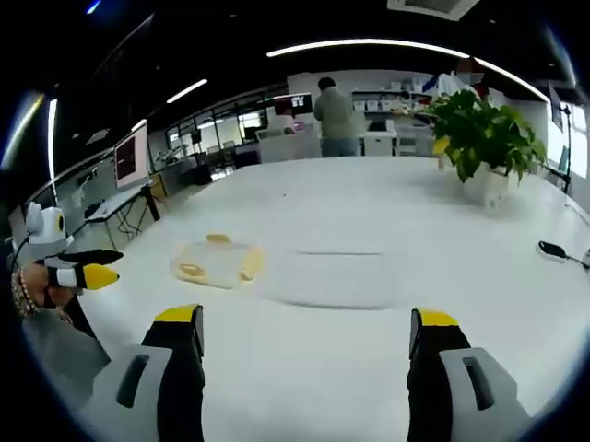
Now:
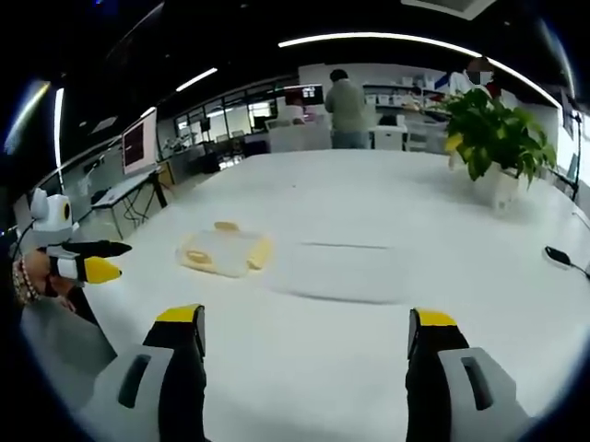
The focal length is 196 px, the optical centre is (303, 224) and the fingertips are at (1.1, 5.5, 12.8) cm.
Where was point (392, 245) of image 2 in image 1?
[384, 251]
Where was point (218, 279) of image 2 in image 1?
[211, 290]
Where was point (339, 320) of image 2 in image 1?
[334, 327]
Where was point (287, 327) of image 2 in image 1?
[281, 335]
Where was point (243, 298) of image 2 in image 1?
[237, 308]
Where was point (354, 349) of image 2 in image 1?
[351, 354]
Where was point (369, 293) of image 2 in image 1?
[363, 299]
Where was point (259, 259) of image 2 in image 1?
[251, 270]
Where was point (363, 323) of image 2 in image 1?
[359, 329]
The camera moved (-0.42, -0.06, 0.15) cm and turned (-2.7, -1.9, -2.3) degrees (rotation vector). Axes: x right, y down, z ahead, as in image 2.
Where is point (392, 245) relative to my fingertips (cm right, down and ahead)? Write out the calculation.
In image 1: (384, 251)
Lens distortion: small
Without the rotation = (384, 251) rotated by (2.7, 1.9, 2.3) degrees = (390, 245)
Parallax in x = 390 - 392 = -2 px, too small to triangulate
Depth ≈ 29.7 cm
Right of the camera ≈ 14.7 cm
Down from the camera ≈ 3.5 cm
Offset = (right, down, depth) - fingertips = (14.7, 3.5, 29.7) - (1.1, 5.5, 12.8) = (13.6, -2.0, 16.9) cm
Between the fingers? no
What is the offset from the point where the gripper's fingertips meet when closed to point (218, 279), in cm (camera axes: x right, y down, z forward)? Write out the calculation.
In image 1: (211, 290)
Lens distortion: too large to triangulate
Depth ≈ 27.6 cm
Right of the camera ≈ -13.3 cm
Down from the camera ≈ 8.6 cm
Offset = (right, down, depth) - fingertips = (-13.3, 8.6, 27.6) - (1.1, 5.5, 12.8) = (-14.4, 3.1, 14.8) cm
Between the fingers? no
